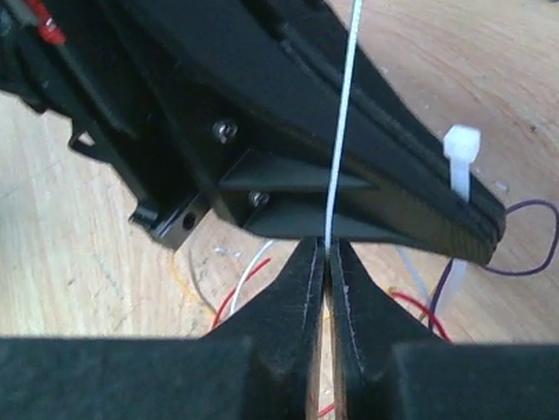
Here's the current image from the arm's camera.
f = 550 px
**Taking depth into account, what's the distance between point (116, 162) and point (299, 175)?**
2 inches

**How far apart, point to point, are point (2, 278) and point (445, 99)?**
13 inches

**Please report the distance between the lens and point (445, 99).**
13 inches

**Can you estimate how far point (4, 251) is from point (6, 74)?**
11 inches

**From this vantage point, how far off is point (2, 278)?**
16 inches

